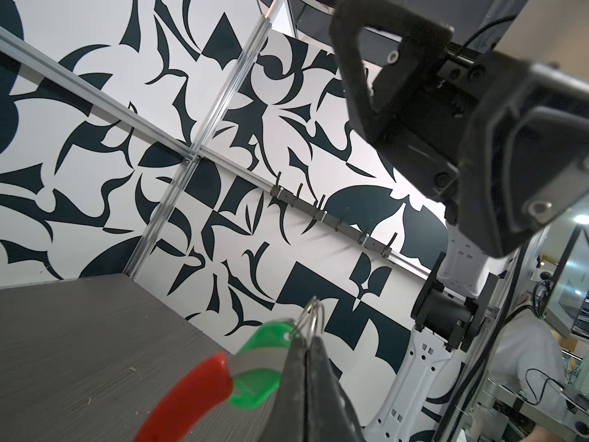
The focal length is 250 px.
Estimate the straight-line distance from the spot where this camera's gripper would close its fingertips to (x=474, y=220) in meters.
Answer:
0.083

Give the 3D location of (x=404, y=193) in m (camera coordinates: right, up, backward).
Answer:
(0.338, 0.080, -0.735)

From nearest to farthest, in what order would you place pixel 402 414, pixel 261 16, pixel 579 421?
pixel 402 414, pixel 579 421, pixel 261 16

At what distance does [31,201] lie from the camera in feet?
1.760

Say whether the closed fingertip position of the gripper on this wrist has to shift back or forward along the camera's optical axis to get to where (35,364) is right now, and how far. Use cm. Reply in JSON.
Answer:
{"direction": "forward", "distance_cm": 33.2}

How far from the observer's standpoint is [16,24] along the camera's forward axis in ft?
1.302

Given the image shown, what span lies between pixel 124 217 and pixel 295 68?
2.330 feet

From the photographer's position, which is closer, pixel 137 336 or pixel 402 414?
pixel 402 414

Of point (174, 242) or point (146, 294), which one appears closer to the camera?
point (146, 294)

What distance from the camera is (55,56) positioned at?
453 millimetres

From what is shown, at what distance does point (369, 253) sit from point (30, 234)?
82.0cm

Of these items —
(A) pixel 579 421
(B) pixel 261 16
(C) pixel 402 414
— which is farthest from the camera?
(B) pixel 261 16

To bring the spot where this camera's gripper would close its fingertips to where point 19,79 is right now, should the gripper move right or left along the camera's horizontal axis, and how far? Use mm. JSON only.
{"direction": "left", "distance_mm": 471}

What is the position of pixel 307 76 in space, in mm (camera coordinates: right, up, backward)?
(49, 469, -833)

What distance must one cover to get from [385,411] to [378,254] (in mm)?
397

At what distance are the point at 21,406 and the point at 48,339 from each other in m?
0.134

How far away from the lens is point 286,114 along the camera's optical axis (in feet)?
2.731

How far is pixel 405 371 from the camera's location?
0.401 metres

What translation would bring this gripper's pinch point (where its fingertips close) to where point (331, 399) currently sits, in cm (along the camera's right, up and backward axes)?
(0.6, 0.4, 3.0)

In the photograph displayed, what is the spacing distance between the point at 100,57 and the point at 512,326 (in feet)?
3.683

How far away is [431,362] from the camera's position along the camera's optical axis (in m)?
0.387

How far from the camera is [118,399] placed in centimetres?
44.1

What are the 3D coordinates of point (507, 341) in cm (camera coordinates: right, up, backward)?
(54.9, -28.9, -62.3)

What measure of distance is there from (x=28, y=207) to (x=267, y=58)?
2.514 ft

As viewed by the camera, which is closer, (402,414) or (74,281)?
(402,414)

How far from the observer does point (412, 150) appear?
0.440ft

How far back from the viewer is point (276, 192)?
78.1 cm
